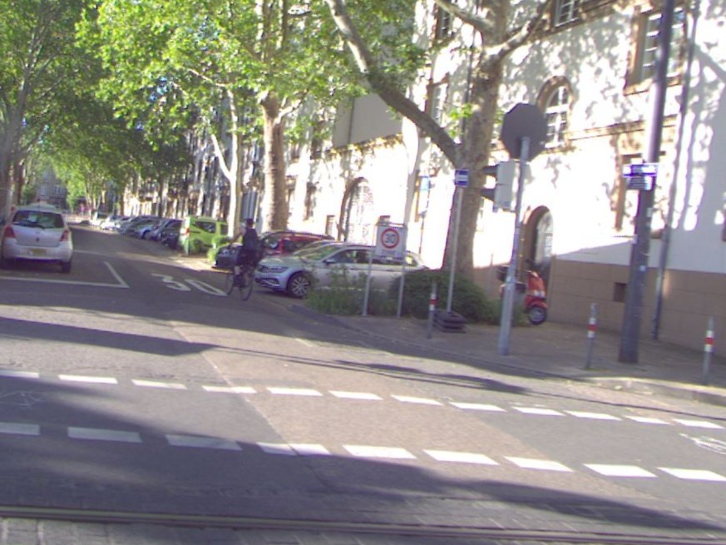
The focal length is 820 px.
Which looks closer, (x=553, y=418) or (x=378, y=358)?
(x=553, y=418)

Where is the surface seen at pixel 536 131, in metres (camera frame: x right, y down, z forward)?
(2.76, -2.23, 14.21)

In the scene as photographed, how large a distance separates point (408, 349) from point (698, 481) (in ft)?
21.9

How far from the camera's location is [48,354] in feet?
27.5

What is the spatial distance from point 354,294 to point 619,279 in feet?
21.6

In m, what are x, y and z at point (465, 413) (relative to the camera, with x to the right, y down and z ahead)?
(0.97, 1.35, 8.56)

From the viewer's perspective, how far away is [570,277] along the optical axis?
71.6ft

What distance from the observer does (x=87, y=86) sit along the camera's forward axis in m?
58.3

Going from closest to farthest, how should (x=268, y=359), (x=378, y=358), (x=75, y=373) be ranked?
(x=75, y=373) < (x=268, y=359) < (x=378, y=358)

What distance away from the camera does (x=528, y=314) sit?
17.9 m

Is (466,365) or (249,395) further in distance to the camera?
(466,365)

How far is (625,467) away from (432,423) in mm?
1557

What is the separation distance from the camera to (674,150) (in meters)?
19.0

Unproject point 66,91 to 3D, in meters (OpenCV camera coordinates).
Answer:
(-22.65, -13.41, 59.78)

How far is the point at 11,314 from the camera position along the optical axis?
11.1 meters

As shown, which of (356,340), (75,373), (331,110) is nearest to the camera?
(75,373)

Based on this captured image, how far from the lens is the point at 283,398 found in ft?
25.7

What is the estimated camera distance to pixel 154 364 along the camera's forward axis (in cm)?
875

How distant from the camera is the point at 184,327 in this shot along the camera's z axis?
12068 mm

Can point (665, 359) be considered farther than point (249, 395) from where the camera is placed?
Yes

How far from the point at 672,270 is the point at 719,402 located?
6.73 m

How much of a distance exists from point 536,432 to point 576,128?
15.3 meters

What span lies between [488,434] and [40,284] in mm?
10968
